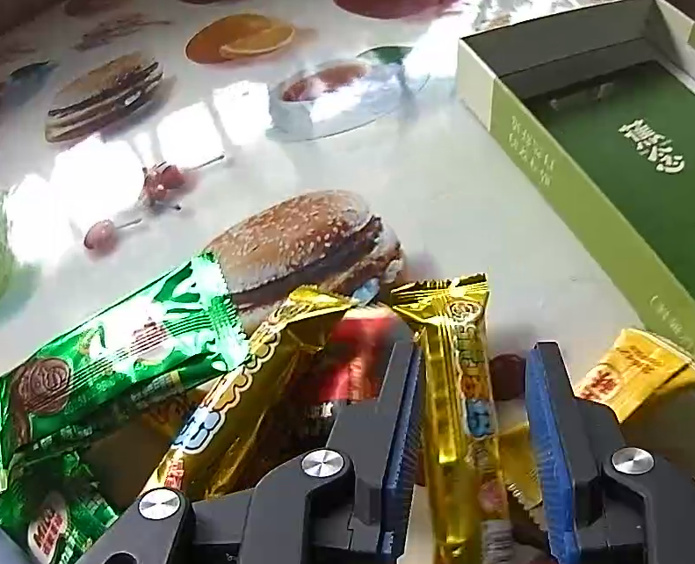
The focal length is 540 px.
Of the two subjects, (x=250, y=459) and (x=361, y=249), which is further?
(x=361, y=249)

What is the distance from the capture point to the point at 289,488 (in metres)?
0.080

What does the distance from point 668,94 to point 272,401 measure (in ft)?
0.880

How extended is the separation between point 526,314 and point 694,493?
0.146 metres

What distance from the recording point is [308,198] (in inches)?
10.05

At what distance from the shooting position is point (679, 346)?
0.580 ft

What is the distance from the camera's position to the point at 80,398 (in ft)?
0.595

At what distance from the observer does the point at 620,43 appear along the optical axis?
28.0 cm

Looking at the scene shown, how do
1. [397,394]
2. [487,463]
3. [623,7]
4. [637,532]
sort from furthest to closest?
[623,7] → [487,463] → [397,394] → [637,532]

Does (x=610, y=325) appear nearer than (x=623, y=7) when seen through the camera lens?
Yes

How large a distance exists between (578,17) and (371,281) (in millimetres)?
195

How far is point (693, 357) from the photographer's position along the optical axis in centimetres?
17.0

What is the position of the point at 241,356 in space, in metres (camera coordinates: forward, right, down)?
(0.181, -0.037, 0.025)

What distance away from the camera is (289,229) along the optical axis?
0.246 meters

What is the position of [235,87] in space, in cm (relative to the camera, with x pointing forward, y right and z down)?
(31.2, -7.2, -11.5)

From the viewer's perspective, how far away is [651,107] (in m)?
0.255

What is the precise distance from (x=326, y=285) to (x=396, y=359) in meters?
0.115
